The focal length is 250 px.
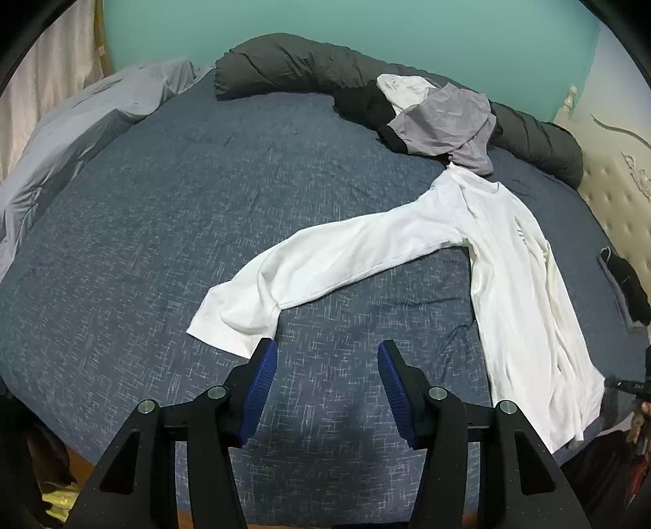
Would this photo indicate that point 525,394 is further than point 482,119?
No

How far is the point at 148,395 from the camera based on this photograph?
196mm

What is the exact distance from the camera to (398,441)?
219mm

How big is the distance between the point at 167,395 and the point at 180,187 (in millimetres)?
342

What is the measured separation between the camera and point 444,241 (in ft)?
1.246

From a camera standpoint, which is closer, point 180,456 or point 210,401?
point 210,401

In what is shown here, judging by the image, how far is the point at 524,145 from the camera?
0.745 metres

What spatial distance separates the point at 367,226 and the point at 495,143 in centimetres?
93.1

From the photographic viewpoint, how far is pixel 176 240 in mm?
314

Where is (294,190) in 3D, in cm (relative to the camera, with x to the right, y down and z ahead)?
(-5.4, -14.4, 40.3)

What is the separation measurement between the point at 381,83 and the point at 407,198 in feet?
1.726

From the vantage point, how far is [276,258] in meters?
0.307

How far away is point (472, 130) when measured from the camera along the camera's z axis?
1.974ft

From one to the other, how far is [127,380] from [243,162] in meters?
0.417

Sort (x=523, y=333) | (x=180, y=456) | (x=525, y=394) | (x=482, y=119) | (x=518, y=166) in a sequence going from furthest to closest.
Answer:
1. (x=518, y=166)
2. (x=482, y=119)
3. (x=523, y=333)
4. (x=525, y=394)
5. (x=180, y=456)

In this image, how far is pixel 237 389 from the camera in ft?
0.263

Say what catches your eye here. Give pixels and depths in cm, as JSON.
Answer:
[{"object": "blue bed", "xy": [203, 183], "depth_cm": 38.6}]

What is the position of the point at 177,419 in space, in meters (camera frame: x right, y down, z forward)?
(-0.051, 0.048, 0.064)
